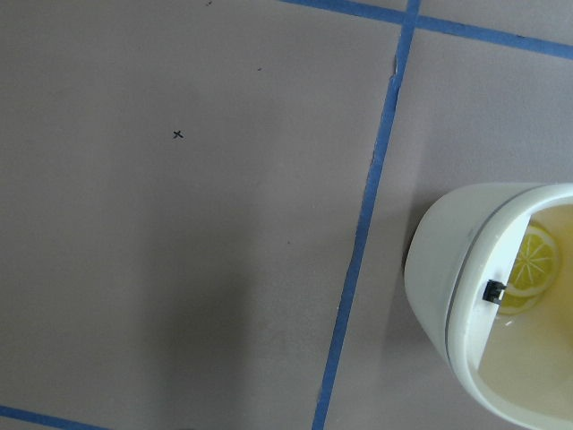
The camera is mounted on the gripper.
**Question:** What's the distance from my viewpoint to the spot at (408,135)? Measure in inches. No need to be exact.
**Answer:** 13 in

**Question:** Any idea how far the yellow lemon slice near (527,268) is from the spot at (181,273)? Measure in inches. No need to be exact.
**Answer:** 11 in

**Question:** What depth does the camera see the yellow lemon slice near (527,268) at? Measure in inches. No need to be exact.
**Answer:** 13 in

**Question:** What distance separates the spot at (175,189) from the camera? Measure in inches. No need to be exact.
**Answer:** 14 in

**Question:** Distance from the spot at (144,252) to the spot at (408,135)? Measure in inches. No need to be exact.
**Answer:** 10 in

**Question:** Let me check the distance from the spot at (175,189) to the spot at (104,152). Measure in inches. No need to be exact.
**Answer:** 3 in

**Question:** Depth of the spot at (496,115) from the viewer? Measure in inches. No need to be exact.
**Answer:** 13 in

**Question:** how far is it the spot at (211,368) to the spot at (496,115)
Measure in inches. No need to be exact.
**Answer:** 13 in

